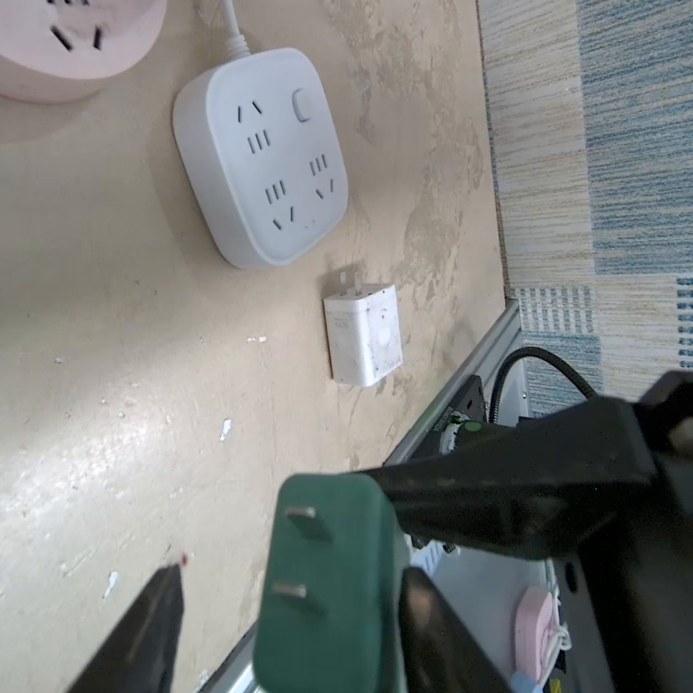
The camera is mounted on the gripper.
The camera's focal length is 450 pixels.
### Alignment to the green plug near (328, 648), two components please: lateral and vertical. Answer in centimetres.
1 centimeter right, 1 centimeter down.

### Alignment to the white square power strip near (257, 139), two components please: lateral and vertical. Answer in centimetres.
1 centimeter left, 5 centimeters up.

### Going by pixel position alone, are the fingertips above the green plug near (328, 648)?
Yes.

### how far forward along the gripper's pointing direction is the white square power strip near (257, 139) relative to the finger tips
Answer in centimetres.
17 centimeters.

